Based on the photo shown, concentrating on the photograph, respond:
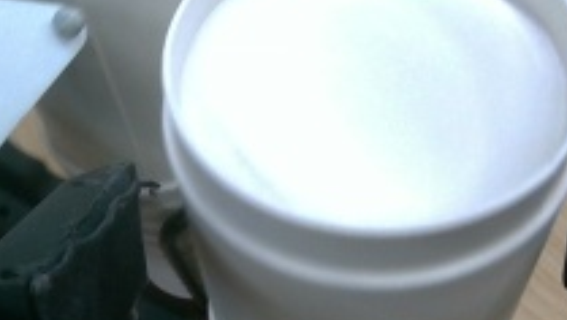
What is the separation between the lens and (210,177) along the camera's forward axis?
89mm

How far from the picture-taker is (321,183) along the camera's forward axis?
93 mm

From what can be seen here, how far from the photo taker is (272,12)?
0.107m

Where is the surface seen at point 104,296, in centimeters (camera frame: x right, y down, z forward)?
(-2.3, 1.8, 7.9)

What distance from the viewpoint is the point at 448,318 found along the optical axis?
9.6cm

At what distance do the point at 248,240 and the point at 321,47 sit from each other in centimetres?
3.6

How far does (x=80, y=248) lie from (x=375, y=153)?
0.047 m

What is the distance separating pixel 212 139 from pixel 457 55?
0.144 feet

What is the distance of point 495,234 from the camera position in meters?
0.085

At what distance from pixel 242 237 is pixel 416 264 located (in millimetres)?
27

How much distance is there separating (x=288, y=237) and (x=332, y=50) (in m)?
0.036

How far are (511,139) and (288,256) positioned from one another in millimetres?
40

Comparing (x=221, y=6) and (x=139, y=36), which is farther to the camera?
(x=139, y=36)

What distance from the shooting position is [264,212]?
3.30 inches

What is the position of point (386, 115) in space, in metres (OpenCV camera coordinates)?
(0.017, -0.007, 0.097)

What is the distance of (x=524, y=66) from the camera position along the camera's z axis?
0.097 meters

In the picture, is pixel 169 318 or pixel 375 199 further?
pixel 169 318

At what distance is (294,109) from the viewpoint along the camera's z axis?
99mm

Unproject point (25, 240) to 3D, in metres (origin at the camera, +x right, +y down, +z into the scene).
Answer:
(-0.031, 0.010, 0.072)

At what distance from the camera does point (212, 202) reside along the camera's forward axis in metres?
0.091

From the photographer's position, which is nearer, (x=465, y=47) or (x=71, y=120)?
(x=465, y=47)

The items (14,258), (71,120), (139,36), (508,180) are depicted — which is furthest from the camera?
(71,120)

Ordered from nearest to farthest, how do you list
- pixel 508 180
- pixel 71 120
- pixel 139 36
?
1. pixel 508 180
2. pixel 139 36
3. pixel 71 120
